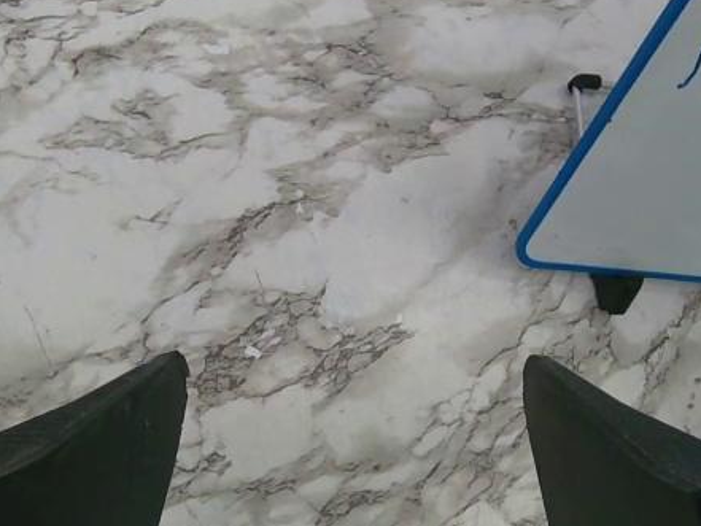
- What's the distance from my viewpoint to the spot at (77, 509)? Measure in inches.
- around 3.8 in
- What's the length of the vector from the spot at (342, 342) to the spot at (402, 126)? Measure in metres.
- around 0.145 m
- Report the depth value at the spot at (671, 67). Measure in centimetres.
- around 27.0 cm
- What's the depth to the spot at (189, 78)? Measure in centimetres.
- around 36.3 cm
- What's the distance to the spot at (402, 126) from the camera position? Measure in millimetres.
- around 395 mm
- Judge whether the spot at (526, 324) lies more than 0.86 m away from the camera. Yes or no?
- no
